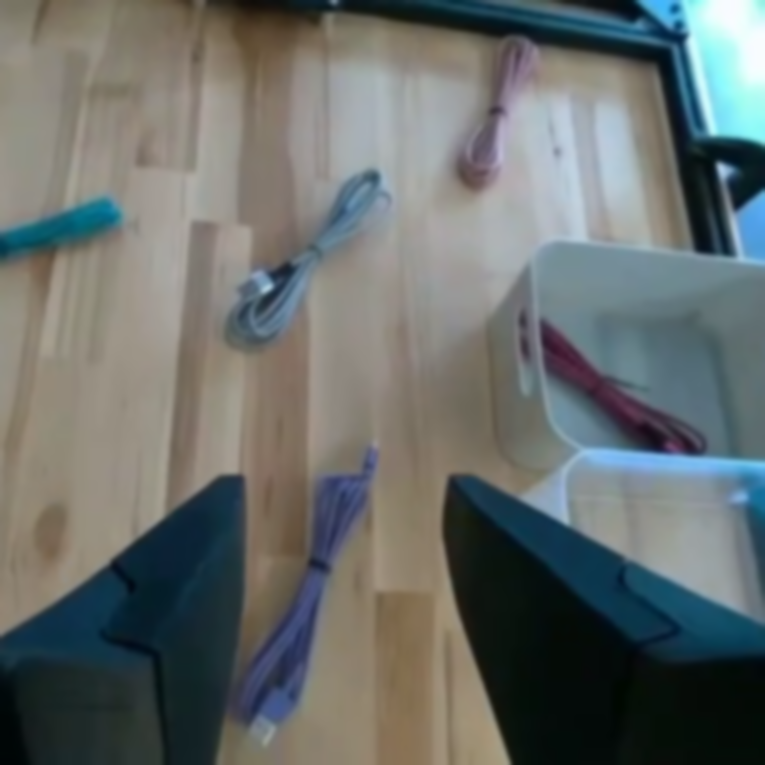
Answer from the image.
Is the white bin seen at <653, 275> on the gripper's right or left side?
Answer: right
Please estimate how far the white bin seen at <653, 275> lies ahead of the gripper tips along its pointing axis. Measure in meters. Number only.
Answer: 0.372
